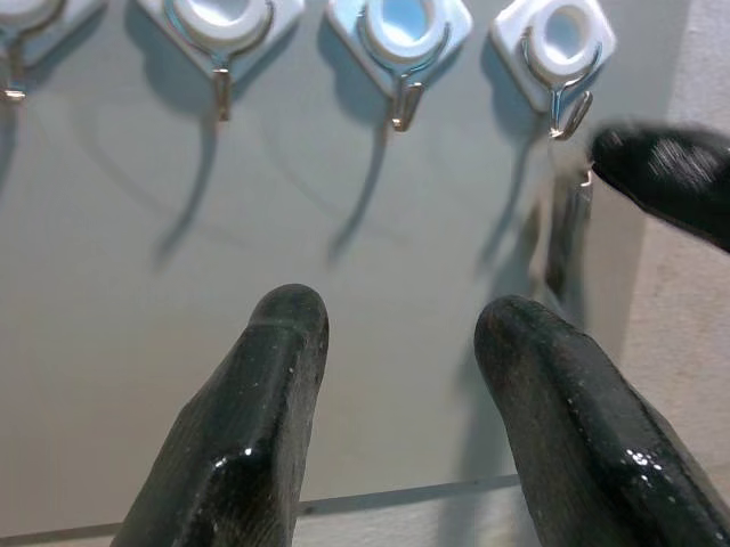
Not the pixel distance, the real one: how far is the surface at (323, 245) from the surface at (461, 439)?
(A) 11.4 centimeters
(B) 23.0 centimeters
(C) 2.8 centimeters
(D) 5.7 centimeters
A
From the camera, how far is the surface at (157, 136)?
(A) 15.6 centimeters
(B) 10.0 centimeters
A
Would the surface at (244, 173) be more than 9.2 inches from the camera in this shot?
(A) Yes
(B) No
B
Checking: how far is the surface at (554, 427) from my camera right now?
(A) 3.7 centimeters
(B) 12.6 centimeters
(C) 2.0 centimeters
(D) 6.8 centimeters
D
